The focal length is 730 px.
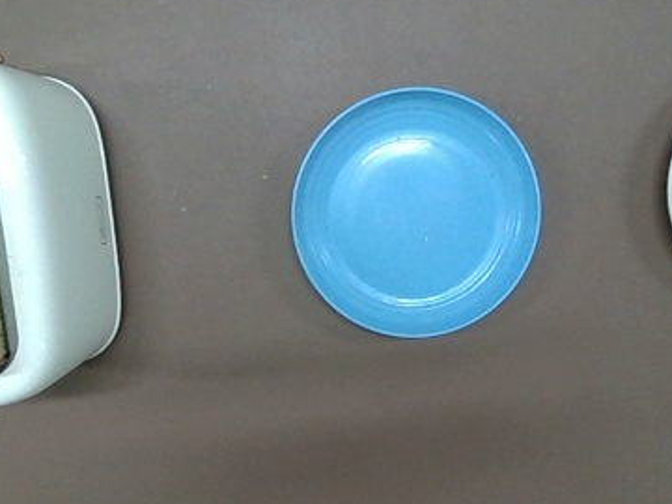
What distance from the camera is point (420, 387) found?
0.62 meters

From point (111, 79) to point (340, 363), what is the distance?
30.2cm

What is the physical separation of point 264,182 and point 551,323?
0.27 meters

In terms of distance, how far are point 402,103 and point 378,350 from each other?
0.673 feet

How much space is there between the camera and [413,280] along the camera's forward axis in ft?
1.99

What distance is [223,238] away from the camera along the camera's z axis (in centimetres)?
60.6

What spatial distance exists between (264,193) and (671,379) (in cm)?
38.4

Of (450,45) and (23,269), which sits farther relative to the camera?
(450,45)

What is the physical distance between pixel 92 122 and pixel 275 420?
0.954 feet

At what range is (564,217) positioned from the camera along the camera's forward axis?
0.61m

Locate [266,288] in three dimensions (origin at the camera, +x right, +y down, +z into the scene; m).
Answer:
(-0.060, 0.031, 0.611)

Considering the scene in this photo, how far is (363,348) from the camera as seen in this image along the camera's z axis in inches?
24.32

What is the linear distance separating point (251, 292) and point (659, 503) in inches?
16.04

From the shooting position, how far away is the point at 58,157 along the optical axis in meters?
0.49

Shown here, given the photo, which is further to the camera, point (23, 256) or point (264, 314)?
point (264, 314)

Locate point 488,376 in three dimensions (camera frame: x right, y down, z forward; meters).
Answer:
(0.130, 0.107, 0.622)

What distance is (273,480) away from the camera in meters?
0.63

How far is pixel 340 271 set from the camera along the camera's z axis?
0.60m

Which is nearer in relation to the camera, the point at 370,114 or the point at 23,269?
the point at 23,269

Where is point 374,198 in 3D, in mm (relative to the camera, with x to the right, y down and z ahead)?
(31, -43, 599)

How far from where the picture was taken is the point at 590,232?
61.0 centimetres
